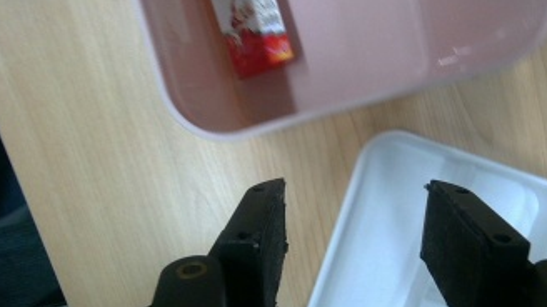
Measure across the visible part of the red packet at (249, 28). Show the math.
True size ≈ 3.9 cm
Opposite edges: (225, 37), (282, 18)
Size in pixels = √((282 - 225)² + (37 - 18)²) = 60 px
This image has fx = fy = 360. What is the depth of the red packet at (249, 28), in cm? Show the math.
Distance from the camera = focal length · true size / size in pixels = 360 · 3.9 / 60 = 23.4 cm
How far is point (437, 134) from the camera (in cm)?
27.3
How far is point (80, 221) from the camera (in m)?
0.27
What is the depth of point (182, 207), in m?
0.28
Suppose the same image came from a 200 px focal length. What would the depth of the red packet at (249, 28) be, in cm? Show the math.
Distance from the camera = focal length · true size / size in pixels = 200 · 3.9 / 60 = 13.0 cm
